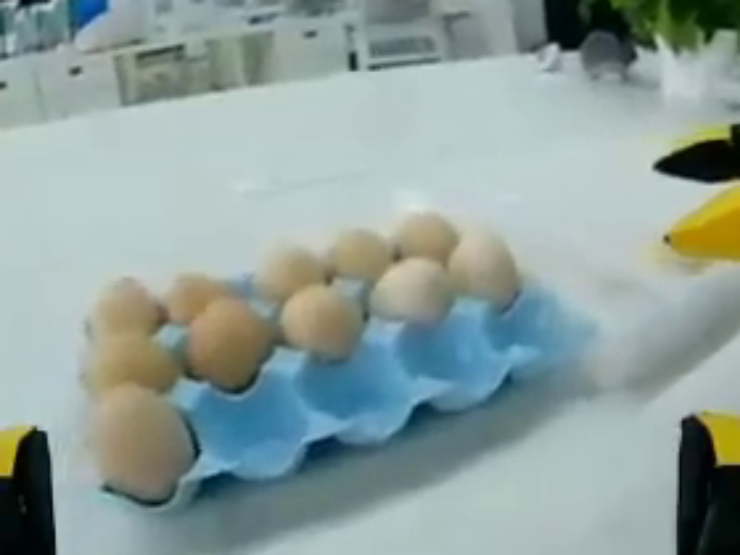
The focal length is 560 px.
- camera range to the point at (70,233): 18.8 in
- the point at (162,403) depth (from camera): 8.4 in
- camera range to the point at (405,479): 9.3 in
- nearer to lens (the point at (310,299) / the point at (704,30)): The point at (310,299)
- camera range to the point at (524,471): 9.1 in
